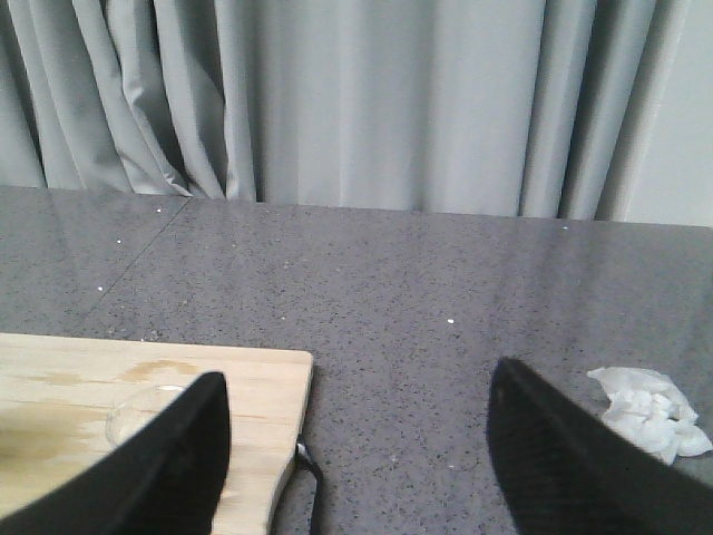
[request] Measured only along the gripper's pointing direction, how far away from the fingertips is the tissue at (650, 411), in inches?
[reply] 8.5
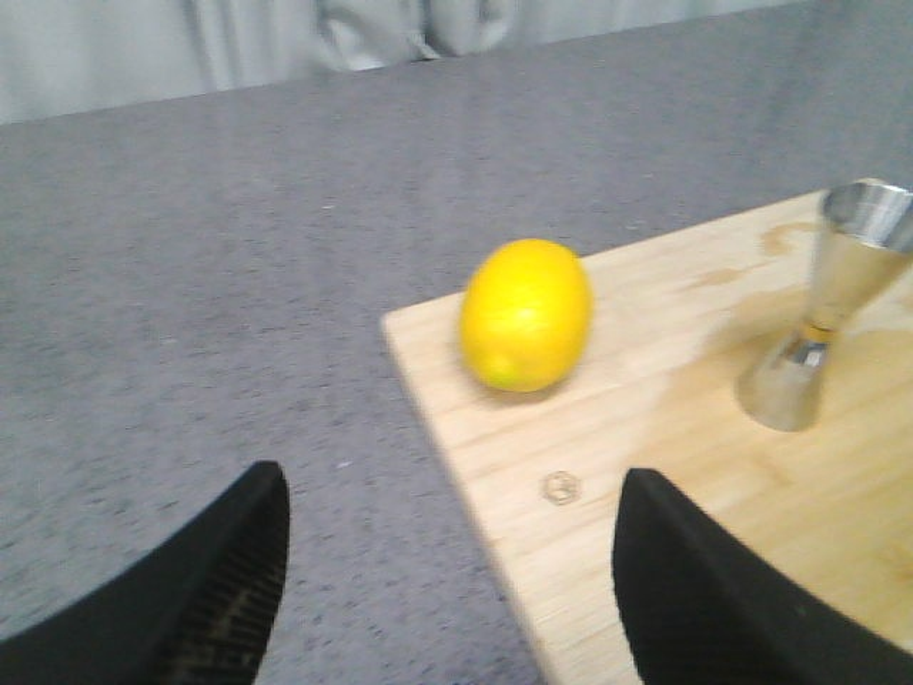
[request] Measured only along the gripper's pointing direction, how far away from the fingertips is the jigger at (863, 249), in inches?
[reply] 6.5
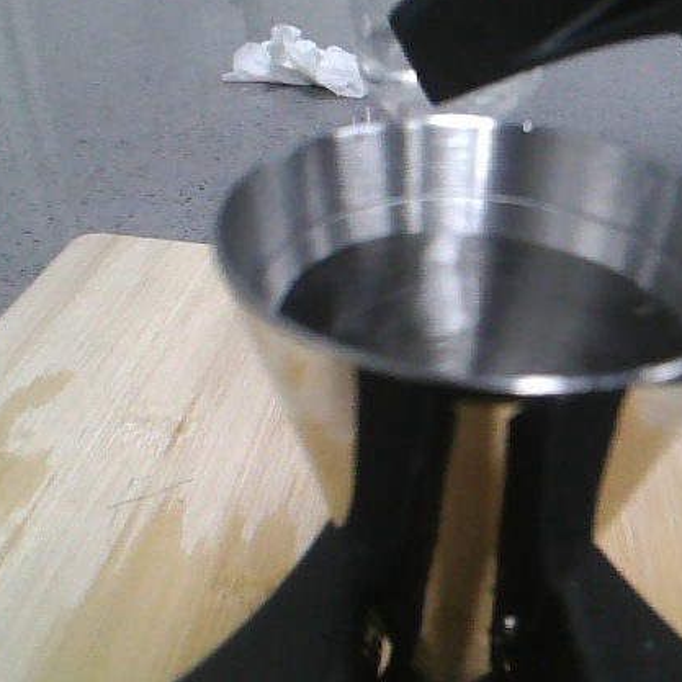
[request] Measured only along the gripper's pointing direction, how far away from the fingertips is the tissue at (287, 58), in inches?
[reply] 16.3
